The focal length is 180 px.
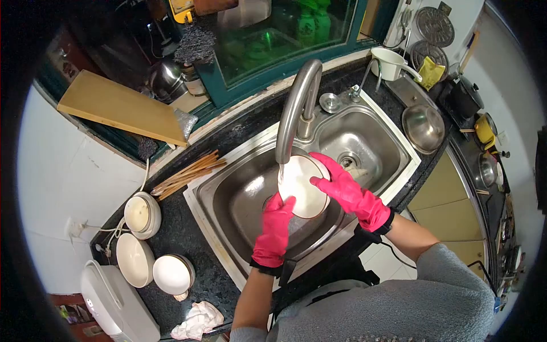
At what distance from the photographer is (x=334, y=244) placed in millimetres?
450

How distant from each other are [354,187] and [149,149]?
1.868ft

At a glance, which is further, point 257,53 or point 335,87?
point 335,87

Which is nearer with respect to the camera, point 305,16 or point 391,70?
point 305,16

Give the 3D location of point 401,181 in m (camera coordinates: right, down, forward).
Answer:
(0.400, 0.042, 0.510)

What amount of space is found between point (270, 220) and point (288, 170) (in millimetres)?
138

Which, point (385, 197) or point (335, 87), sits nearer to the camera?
point (385, 197)

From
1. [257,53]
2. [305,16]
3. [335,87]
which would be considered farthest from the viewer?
[335,87]

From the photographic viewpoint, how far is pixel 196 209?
1.544 ft

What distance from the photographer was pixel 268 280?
323 millimetres

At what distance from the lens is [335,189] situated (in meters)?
0.328

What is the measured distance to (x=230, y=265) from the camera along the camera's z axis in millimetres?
423

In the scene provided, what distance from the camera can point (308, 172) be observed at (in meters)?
0.479

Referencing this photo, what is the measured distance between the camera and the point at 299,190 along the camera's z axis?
0.466 meters

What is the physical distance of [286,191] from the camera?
45.8cm

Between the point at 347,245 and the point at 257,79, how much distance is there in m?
0.558

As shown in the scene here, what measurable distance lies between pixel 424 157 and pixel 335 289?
1.926 ft

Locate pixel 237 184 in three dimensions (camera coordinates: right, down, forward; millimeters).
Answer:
(-188, 57, 660)

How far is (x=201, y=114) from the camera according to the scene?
473 millimetres

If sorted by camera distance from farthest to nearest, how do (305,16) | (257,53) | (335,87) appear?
(335,87) → (257,53) → (305,16)

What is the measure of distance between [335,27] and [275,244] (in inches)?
36.75

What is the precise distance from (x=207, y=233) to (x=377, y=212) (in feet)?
1.467

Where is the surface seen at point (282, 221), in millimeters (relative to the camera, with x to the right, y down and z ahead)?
(-8, 120, 398)
